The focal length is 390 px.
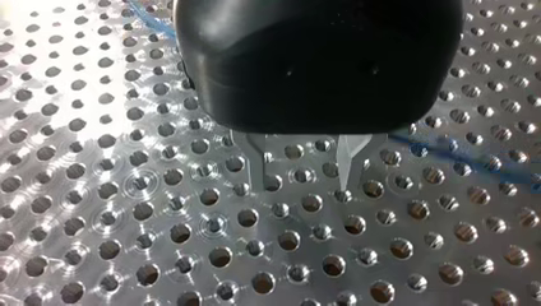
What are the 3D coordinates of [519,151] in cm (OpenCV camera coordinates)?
(11.5, -0.7, 18.2)

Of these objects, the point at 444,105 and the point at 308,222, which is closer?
the point at 308,222

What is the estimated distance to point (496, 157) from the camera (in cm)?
18.0

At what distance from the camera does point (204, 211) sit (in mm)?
167

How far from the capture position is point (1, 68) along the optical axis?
0.714 feet

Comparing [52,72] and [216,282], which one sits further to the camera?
[52,72]

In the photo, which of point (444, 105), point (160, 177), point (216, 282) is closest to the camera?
point (216, 282)

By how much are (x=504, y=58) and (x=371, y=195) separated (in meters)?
0.12

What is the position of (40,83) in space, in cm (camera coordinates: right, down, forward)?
(-12.7, -4.4, 21.1)

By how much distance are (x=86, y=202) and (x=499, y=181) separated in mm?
183

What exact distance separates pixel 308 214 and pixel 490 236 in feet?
0.24

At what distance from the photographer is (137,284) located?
0.493 ft

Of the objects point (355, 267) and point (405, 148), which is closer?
point (355, 267)

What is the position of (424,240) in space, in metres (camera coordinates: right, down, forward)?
(0.061, 0.031, 0.159)

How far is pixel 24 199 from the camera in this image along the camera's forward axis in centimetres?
17.1

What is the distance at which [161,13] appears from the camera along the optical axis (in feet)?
0.79

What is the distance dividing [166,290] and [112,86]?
0.12 m

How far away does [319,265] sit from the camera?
0.15m

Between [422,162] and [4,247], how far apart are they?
18.4 cm

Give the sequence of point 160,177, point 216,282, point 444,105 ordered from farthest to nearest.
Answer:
1. point 444,105
2. point 160,177
3. point 216,282

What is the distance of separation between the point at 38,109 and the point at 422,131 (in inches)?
7.65

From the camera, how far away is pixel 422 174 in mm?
176

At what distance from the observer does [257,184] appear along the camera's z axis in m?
0.17
